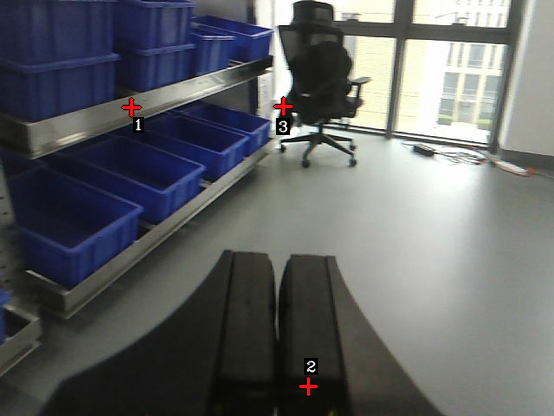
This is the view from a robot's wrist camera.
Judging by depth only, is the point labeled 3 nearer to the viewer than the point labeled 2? nope
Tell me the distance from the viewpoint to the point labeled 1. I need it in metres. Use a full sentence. Seen from the camera, the point labeled 1 lies at a depth of 1.43 meters.
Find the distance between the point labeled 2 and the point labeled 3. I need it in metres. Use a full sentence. The segment joining the point labeled 2 and the point labeled 3 has a length of 2.79 meters.
